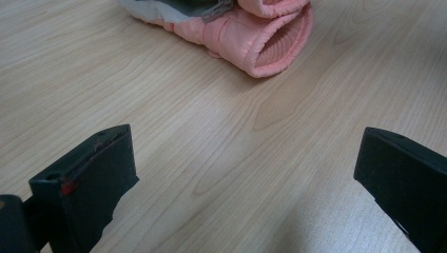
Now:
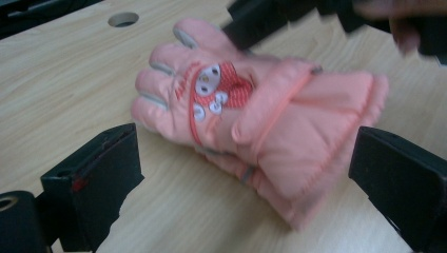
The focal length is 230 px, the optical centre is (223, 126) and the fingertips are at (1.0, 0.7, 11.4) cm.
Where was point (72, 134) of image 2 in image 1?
[43, 40]
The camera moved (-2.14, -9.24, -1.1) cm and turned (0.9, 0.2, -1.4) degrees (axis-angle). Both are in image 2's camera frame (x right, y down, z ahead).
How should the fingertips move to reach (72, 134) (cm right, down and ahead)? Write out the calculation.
Match in image 1: (43, 40)
Lens distortion: small
With the camera's turn undone = (43, 40) rotated by (-0.9, -0.2, 1.4) degrees = (45, 40)
Shift in y = 40 - 134 = -94 px
Pixels from centre = 40 - 126 = -86 px
Depth = (focal length · move down - pixels from centre · move ahead) / shift = (230 · (-9.24) - (-86) · (-1.1)) / (-94) = (-2125.2 - 94.6) / (-94) = -2219.8 / (-94) = 23.6 cm
Right of the camera ≈ -15.7 cm
Down from the camera ≈ 0.8 cm
Offset = (right, down, depth) - fingertips = (-15.7, 0.8, 23.6) - (1.0, 0.7, 11.4) = (-16.7, 0.1, 12.2) cm
Would closing now pinch that exact spot? no
